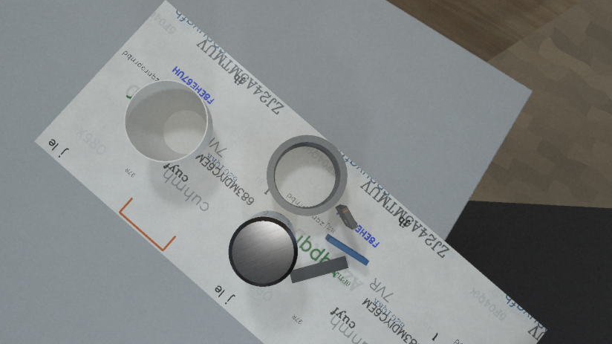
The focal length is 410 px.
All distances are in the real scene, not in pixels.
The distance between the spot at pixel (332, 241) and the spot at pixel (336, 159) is 9.6 cm.
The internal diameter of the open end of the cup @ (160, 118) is 8.4 cm.
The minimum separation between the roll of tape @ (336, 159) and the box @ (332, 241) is 3.0 cm.
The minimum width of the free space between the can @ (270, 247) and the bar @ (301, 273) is 1.6 cm.
